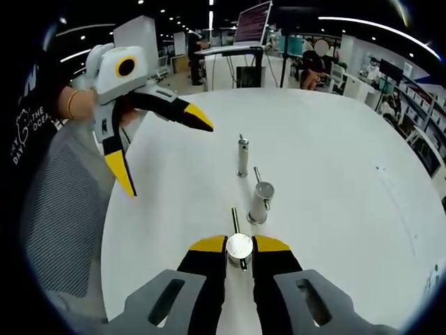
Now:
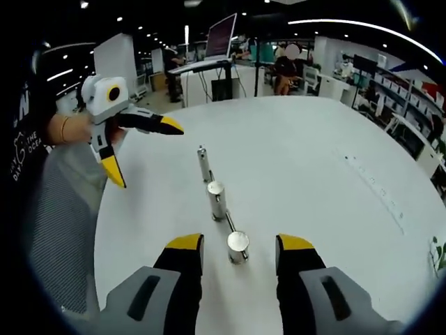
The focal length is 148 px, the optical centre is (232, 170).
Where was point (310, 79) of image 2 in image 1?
[336, 77]
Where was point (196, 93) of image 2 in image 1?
[222, 78]
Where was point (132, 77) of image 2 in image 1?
[153, 58]
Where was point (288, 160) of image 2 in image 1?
[325, 162]
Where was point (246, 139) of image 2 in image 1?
[282, 133]
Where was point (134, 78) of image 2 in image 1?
[155, 59]
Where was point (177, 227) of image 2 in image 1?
[204, 229]
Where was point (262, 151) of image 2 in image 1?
[299, 149]
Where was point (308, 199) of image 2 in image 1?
[343, 208]
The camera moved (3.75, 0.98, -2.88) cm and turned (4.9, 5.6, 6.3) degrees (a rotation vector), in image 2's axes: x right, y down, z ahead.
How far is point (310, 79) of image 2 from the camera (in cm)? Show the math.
Same point in image 1: (336, 77)
Lens distortion: too large to triangulate
Depth ≈ 271.8 cm
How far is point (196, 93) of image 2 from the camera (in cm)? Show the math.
Same point in image 1: (222, 78)
Lens distortion: too large to triangulate
Depth ≈ 187.3 cm
